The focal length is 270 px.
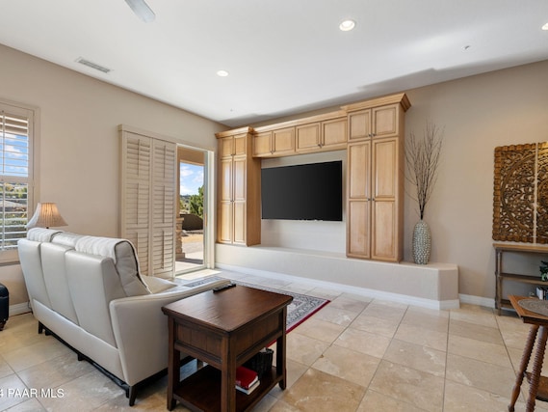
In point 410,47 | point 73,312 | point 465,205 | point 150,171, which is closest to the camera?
point 73,312

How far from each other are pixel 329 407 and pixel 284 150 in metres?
3.78

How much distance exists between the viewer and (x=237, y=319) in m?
1.40

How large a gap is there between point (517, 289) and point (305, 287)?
2.63 metres

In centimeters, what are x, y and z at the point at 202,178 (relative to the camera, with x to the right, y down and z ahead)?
(-145, -56, 549)

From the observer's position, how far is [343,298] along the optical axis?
365cm

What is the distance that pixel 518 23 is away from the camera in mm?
2455

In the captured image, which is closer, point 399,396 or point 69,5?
point 399,396

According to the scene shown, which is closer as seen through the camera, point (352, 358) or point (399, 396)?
point (399, 396)

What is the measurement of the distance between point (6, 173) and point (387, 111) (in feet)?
15.0

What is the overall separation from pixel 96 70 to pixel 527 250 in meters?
5.44

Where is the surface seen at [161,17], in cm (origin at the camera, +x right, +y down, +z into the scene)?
(-101, -169, 244)

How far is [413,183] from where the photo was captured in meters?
3.82

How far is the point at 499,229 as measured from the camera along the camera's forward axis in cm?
329

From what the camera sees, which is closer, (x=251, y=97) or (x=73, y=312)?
(x=73, y=312)

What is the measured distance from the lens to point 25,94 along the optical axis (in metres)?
3.06

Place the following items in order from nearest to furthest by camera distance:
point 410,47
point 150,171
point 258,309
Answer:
point 258,309, point 410,47, point 150,171

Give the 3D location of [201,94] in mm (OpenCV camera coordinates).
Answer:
(-1093, -1690, 4093)

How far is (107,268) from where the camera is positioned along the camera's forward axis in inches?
62.1

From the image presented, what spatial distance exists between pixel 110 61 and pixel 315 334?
12.4 feet

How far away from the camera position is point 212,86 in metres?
3.83

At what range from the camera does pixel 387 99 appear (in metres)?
3.60

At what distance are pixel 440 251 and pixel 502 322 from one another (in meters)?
1.02
